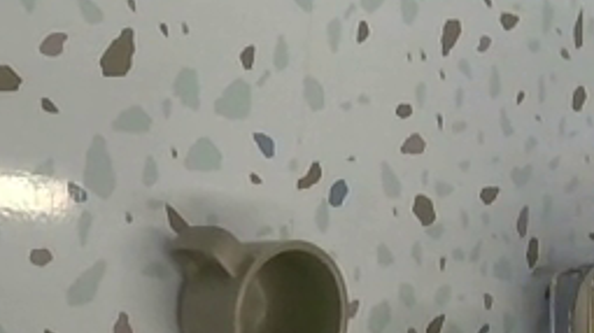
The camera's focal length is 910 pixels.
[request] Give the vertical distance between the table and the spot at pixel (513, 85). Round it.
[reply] about 0in
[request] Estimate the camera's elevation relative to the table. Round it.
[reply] about 13in
